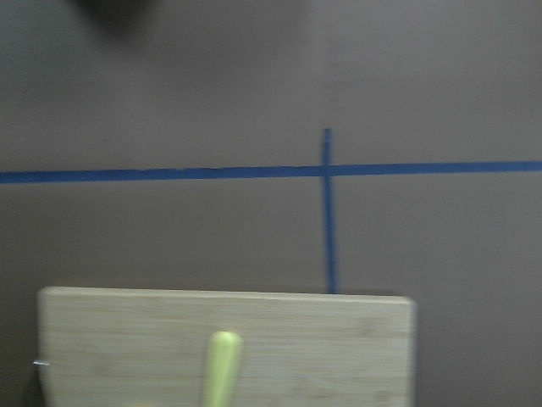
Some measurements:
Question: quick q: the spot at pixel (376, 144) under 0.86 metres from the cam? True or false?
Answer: true

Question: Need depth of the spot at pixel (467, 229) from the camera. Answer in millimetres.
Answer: 383 millimetres

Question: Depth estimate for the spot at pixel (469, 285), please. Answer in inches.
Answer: 15.2 inches

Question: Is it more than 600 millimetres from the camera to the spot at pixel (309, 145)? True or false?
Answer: false

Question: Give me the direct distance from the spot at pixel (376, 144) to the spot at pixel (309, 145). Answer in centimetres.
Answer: 6.3 centimetres

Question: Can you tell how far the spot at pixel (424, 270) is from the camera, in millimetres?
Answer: 382 millimetres

